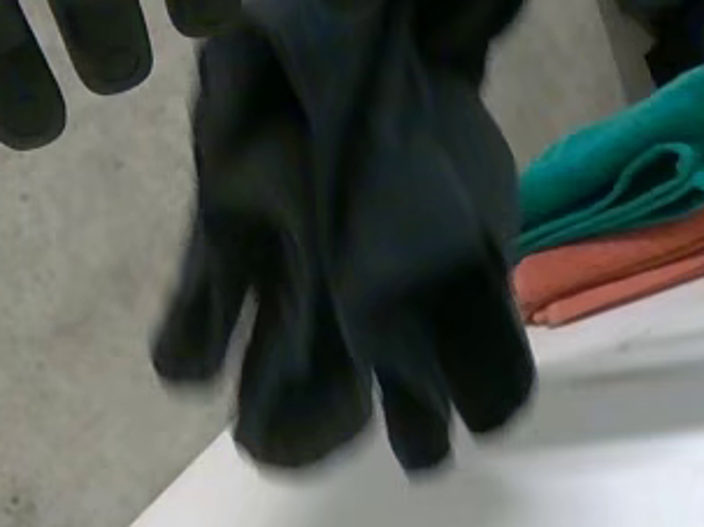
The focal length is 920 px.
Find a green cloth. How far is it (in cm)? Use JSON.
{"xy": [649, 165], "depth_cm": 58.9}
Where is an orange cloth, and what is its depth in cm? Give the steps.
Location: (572, 282)
Edge pixels: (622, 236), (644, 295)
Span in pixels = sqrt((644 - 622)^2 + (295 - 236)^2) = 63 px
Actual span: about 4.3 cm
Depth = focal length * actual span / span in pixels = 920 * 4.3 / 63 = 62.8 cm
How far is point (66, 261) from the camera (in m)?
0.74
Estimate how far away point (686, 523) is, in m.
0.40
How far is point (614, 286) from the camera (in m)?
0.63
